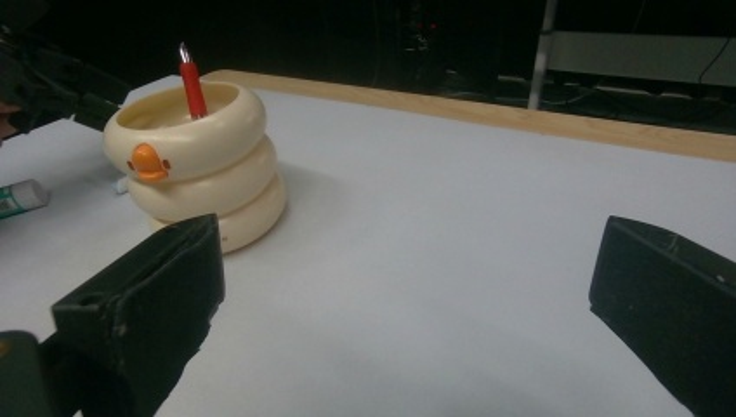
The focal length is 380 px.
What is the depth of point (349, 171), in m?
0.35
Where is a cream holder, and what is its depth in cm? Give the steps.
Location: (198, 164)
Edges: (128, 188), (275, 150)
Size in the image = sqrt((275 - 128)^2 + (188 - 150)^2) = 152 px
Real size: about 9.7 cm
Depth = focal length * real size / size in the image = 380 * 9.7 / 152 = 24.2 cm
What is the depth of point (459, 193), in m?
0.30
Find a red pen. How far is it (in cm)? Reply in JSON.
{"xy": [188, 66], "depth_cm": 26.5}
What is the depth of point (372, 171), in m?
0.34
